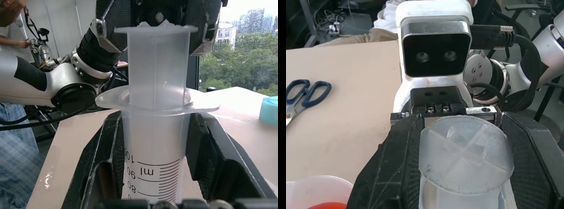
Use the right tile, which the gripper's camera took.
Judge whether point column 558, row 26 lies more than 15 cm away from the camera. Yes
